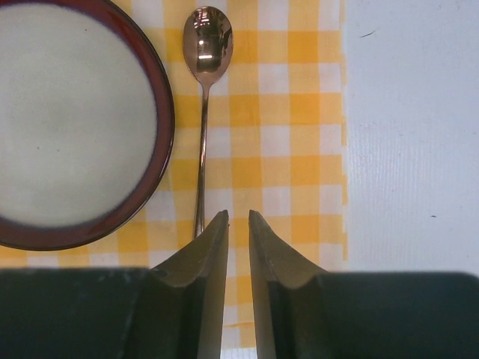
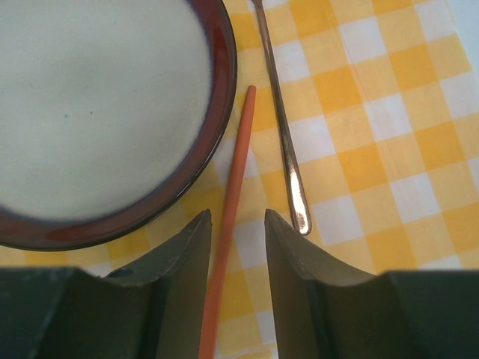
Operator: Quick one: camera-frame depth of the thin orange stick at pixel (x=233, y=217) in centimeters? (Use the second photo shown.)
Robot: 17.1
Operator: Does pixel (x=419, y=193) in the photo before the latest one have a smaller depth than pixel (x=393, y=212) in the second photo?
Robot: no
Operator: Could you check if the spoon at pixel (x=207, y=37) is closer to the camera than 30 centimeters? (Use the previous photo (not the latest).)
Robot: yes
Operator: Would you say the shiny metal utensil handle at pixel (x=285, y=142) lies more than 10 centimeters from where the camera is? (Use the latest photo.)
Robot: yes
